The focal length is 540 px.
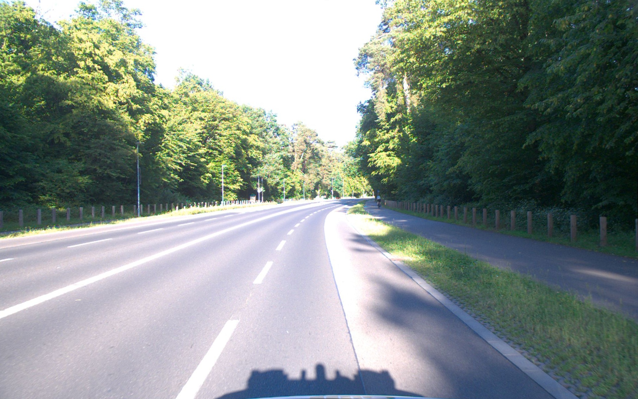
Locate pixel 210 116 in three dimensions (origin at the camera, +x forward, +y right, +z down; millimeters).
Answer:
(76210, -16201, -10816)

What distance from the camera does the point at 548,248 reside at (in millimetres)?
15347

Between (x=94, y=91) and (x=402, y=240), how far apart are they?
29.1 m

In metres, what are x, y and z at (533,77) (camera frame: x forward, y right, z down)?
(17.69, 6.91, -3.73)

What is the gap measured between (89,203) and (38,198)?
6.86m

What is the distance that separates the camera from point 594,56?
11.8 metres

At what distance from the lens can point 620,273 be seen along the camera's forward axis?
412 inches

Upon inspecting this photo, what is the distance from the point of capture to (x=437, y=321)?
684cm

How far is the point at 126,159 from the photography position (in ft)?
121

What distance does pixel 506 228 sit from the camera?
22.2 metres

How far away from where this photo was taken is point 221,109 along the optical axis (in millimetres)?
78989

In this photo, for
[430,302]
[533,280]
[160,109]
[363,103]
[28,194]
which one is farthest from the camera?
[363,103]

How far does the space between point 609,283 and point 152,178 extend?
134 ft

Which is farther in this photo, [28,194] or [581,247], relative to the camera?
[28,194]

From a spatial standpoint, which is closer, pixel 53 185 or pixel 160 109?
pixel 53 185

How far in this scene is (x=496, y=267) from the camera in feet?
36.4

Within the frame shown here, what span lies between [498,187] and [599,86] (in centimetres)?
1124

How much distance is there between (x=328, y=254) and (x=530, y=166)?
37.6 feet

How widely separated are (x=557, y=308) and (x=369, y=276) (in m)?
4.15

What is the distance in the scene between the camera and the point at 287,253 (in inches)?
578

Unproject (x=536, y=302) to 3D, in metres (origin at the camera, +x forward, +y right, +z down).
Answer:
(7.38, 2.93, 1.39)

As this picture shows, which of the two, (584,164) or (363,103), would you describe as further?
(363,103)

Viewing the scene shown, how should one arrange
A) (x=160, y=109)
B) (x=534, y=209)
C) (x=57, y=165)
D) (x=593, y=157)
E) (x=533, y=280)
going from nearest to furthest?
(x=533, y=280), (x=593, y=157), (x=534, y=209), (x=57, y=165), (x=160, y=109)
